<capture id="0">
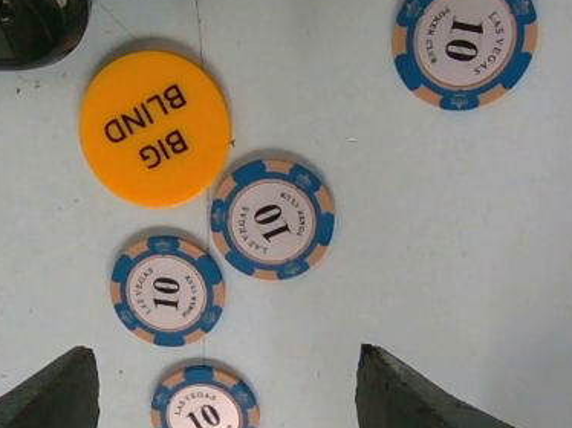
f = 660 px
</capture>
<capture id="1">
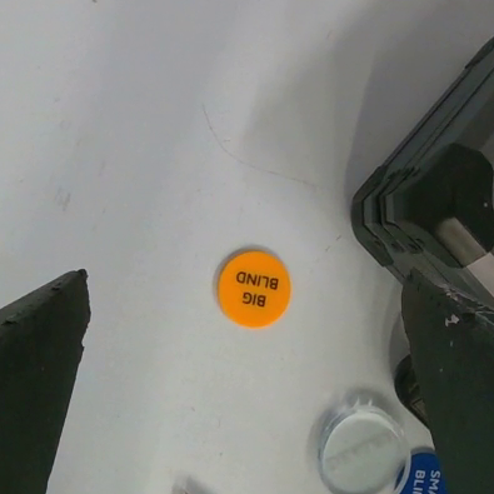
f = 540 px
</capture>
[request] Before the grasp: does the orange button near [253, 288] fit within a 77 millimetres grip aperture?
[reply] yes
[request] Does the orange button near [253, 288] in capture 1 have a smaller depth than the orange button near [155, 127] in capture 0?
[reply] no
